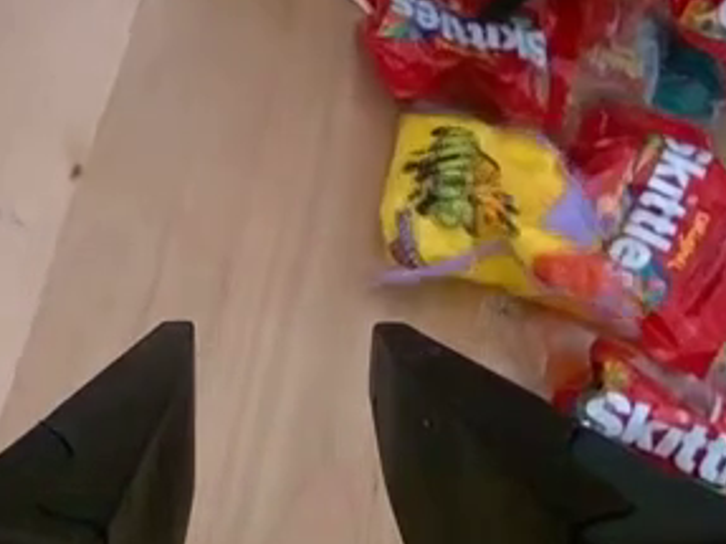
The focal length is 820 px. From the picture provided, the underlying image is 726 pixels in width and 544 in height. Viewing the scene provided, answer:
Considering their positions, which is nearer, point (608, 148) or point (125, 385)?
point (125, 385)

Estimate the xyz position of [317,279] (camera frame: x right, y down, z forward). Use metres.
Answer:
(-0.013, 0.002, 0.231)

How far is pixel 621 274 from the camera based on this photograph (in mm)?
235

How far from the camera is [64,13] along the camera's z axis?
22.3cm

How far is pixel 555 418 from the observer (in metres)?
0.080

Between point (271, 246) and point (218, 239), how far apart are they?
1.5cm

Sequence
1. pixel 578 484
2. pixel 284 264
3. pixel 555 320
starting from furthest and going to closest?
pixel 555 320, pixel 284 264, pixel 578 484

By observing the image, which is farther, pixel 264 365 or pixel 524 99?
pixel 524 99

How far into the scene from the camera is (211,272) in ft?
0.716

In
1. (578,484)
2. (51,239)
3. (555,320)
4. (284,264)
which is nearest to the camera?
(578,484)

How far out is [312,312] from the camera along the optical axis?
22.7 centimetres

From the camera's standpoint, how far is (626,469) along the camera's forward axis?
7.1 cm

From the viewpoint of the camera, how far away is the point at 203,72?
23.6 centimetres

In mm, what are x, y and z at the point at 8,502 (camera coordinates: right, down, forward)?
(-26, 17, 58)

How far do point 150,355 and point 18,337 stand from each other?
118mm

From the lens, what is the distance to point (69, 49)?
0.220m

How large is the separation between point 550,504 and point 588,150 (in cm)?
19.5

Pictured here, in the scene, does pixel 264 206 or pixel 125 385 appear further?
pixel 264 206

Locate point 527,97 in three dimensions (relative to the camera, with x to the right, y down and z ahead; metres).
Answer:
(0.050, -0.054, 0.261)

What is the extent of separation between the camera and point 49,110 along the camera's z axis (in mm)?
213

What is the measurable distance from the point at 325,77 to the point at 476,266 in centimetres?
7.5

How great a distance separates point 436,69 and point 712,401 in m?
0.118

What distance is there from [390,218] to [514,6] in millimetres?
83
